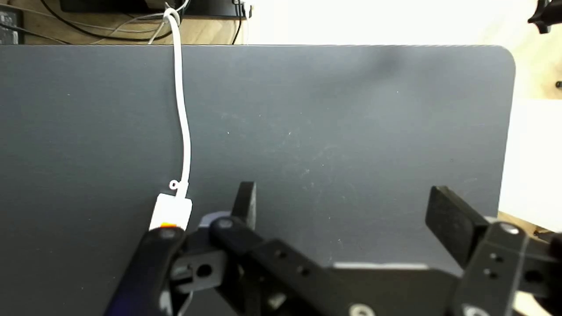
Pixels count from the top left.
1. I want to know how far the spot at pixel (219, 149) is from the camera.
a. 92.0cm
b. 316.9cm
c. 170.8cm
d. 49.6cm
d.
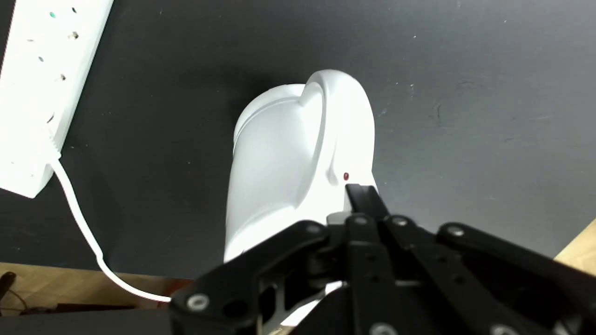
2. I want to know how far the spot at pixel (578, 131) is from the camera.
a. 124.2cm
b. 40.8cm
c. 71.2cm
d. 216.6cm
b.
